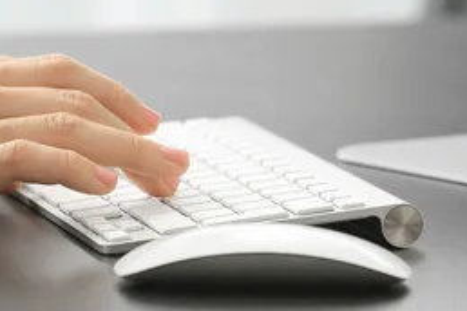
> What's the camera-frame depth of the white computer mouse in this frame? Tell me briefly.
Its depth is about 100.1 cm.
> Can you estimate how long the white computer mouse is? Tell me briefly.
About 10.9 cm, I think.
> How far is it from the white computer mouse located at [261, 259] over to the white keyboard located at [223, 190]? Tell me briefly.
The distance is about 11.0 cm.
